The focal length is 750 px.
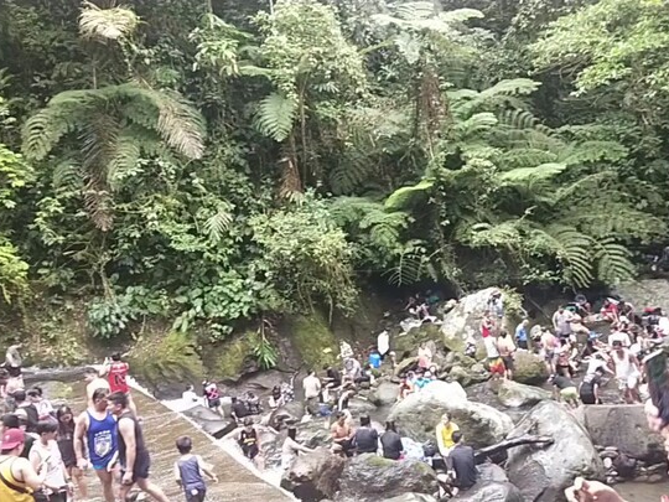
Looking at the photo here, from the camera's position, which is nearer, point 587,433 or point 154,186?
point 587,433

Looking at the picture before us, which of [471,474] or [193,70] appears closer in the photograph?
[471,474]

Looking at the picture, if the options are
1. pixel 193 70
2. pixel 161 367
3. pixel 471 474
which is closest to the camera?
pixel 471 474

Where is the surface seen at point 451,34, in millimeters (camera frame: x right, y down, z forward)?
(2566, -4749, 16292)

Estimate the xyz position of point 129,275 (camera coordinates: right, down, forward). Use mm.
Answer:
(-3789, 458, 13882)

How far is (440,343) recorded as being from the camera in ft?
46.1

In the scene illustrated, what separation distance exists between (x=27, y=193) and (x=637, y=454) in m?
10.9

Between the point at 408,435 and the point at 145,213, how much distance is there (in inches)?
250

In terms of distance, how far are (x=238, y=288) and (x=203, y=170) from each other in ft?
8.95

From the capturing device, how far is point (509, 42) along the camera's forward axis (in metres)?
19.8

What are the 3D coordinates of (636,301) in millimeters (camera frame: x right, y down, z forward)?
(6444, 1085, 15801)

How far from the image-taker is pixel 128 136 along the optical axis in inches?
540

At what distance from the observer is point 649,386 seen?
5.49ft

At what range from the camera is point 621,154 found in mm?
16831

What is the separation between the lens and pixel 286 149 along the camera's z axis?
51.2ft

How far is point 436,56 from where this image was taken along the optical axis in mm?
16424

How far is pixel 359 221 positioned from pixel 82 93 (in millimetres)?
5771

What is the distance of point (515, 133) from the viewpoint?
17474mm

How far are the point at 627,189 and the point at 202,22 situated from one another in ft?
35.8

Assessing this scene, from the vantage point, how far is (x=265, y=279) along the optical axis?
13.9 m

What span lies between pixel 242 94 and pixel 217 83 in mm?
690

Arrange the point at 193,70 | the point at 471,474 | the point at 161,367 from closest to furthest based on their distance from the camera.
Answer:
the point at 471,474 < the point at 161,367 < the point at 193,70

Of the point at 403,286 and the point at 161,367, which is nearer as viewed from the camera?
the point at 161,367
